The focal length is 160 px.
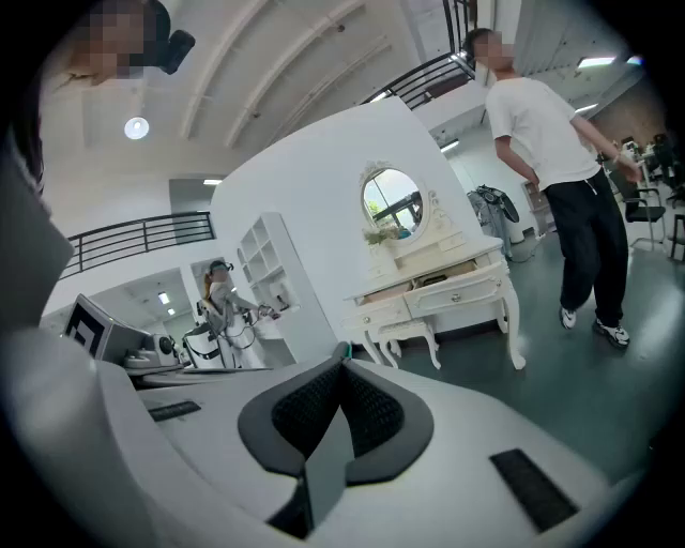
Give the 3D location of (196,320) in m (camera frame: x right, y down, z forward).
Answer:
(-2.495, 0.800, 2.151)

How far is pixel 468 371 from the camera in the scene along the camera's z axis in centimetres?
77.8

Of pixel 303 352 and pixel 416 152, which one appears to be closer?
pixel 416 152

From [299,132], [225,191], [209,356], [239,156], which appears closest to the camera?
[299,132]

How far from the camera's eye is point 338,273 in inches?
61.78

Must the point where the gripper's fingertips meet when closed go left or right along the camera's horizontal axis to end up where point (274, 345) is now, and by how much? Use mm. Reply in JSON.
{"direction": "left", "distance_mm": 709}

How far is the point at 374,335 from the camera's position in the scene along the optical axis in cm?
132.9

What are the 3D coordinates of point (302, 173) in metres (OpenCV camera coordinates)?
(-0.417, -1.041, 1.503)

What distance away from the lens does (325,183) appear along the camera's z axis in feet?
4.555

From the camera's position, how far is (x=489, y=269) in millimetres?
434

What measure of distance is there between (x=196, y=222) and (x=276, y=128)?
11.785ft

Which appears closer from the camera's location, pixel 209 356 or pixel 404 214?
pixel 404 214

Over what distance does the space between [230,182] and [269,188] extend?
1.289 meters

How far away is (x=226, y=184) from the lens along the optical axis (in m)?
2.420

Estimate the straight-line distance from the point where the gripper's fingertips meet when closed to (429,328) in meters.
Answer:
1.091

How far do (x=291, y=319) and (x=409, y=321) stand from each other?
1067 mm

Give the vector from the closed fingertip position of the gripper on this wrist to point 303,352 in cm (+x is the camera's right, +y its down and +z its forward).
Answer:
(-37.1, 71.3, 134.9)

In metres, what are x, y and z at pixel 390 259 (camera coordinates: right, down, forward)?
(0.318, -0.095, 1.050)

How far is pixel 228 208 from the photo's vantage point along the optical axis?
2.522 metres

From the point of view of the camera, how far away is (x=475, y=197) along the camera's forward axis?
2006mm

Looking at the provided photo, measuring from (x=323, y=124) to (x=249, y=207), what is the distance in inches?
61.62

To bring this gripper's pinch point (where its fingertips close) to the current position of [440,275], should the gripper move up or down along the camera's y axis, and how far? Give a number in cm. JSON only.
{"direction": "up", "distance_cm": 4.4}

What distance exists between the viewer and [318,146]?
1.318 metres

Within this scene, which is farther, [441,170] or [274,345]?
[274,345]

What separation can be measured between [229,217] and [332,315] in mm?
2611

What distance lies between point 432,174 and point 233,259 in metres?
3.319

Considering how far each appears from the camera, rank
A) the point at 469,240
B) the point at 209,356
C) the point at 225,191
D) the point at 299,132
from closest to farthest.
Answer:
the point at 469,240
the point at 299,132
the point at 209,356
the point at 225,191
